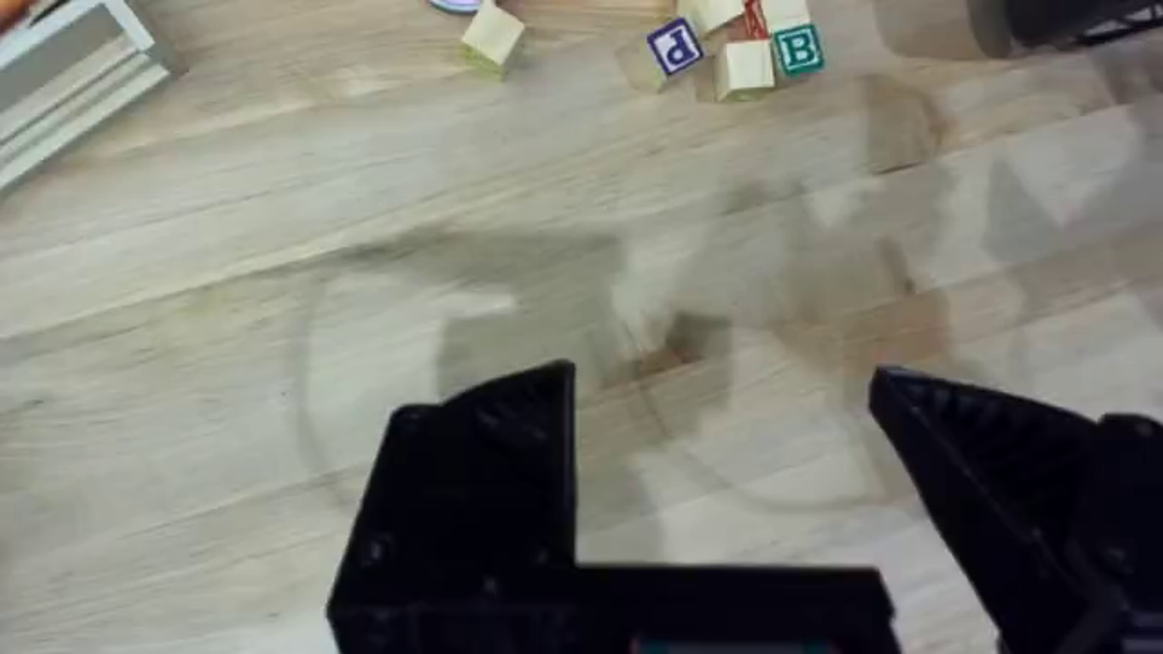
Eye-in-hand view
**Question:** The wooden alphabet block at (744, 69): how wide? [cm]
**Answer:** 3.6 centimeters

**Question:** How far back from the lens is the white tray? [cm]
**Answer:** 40.5 centimeters

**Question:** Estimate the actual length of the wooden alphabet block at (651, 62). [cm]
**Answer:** 5.2 centimeters

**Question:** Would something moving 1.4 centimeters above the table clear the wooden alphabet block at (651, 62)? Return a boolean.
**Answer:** false

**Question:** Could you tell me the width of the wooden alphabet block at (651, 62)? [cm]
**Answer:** 3.0 centimeters

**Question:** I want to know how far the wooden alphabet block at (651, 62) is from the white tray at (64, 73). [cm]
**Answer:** 36.9 centimeters

